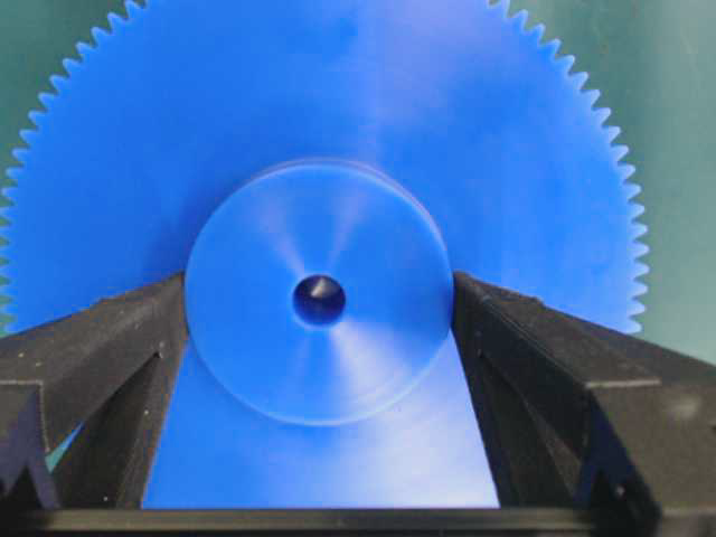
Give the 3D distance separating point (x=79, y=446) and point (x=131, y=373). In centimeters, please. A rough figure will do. 2 cm.
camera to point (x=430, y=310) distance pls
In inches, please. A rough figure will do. 6 in.
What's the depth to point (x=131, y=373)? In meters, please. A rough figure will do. 0.12 m.
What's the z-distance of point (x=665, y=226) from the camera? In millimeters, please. 224 mm.
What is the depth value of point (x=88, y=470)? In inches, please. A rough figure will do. 5 in.
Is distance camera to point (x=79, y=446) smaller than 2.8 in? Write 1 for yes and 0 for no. 0
